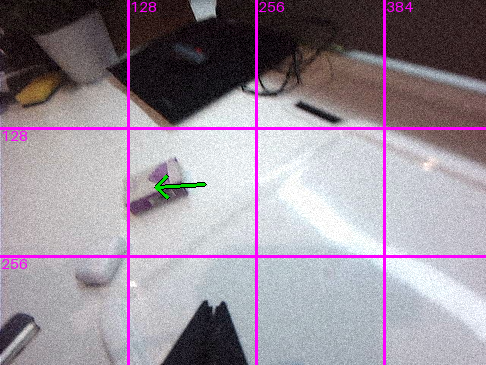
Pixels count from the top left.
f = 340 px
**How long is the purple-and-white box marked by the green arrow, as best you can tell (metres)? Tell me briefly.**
I'd guess 0.079 meters.

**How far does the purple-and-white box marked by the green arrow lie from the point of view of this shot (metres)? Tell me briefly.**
Roughly 0.425 meters.

